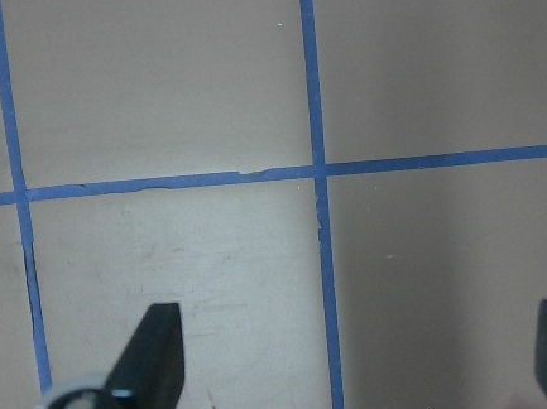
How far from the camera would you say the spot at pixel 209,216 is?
I'd estimate 476 millimetres.

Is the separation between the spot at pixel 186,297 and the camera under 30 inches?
yep

